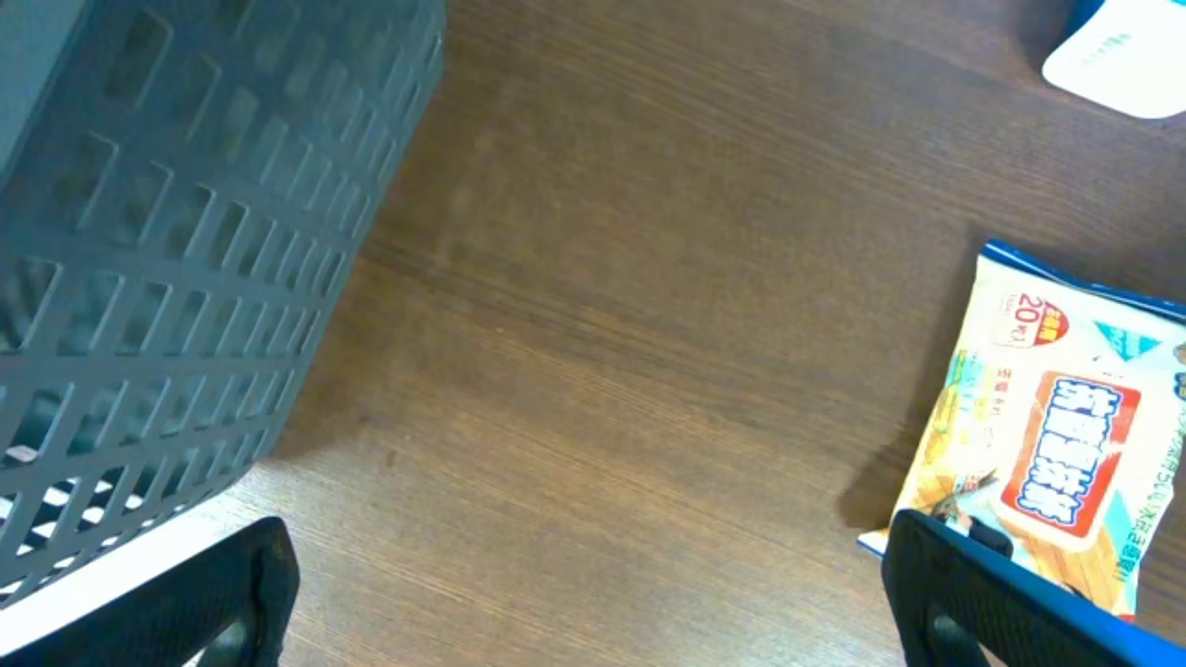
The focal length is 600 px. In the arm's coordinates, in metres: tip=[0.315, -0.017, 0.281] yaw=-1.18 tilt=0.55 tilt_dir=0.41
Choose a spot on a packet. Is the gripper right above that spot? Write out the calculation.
Packet: at (1044, 465)
Where the gripper would land: (595, 430)
Gap right in the picture ≈ 0.270 m
Gap up in the picture ≈ -0.017 m
Picture right, in the arm's axes = (cos(yaw), sin(yaw)) = (cos(-1.18), sin(-1.18)) = (0.381, -0.925)
Picture up, in the arm's axes = (-sin(yaw), cos(yaw)) = (0.925, 0.381)
Move = gap right × picture right + gap up × picture up = 0.270 × (0.381, -0.925) + (-0.017) × (0.925, 0.381) = (0.087, -0.256) m
Target = tip + move = (0.315, -0.017) + (0.087, -0.256) = (0.402, -0.273) m
Distance to move = √(0.087² + (-0.256)²) = 0.270 m
Lined up (within 0.02 m)? 0.270 ≥ 0.02, so no
